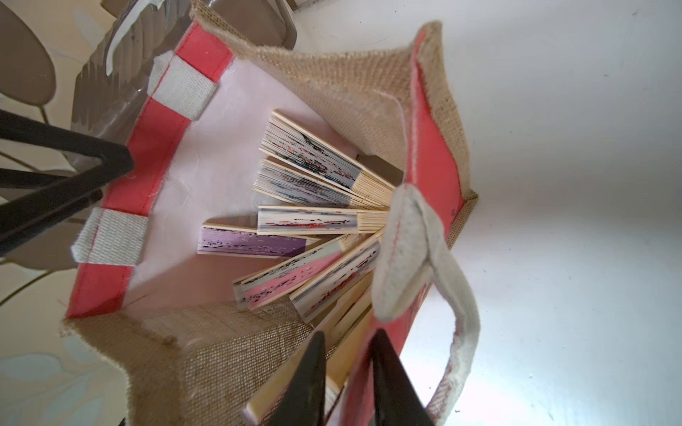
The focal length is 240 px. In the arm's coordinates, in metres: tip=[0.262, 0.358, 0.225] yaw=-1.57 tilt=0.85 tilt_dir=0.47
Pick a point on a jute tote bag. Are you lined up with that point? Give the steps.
Jute tote bag: at (195, 352)
Going straight down, the gripper lands at: (430, 302)
Error right in the image ≈ -0.149 m
Error up in the image ≈ -0.028 m
Image right, in the arm's axes = (cos(yaw), sin(yaw)) = (cos(-1.57), sin(-1.57)) = (0.001, -1.000)
Image up, in the arm's axes = (-sin(yaw), cos(yaw)) = (1.000, 0.001)
Move = error right · image right + error up · image up = -0.149 · (0.001, -1.000) + (-0.028) · (1.000, 0.001) = (-0.028, 0.149) m
Target = tip + move = (0.262, 0.358) + (-0.028, 0.149) = (0.234, 0.507) m
Length of the move = √((-0.028)² + 0.149²) = 0.152 m
Lined up (within 0.02 m)? 0.152 ≥ 0.02, so no
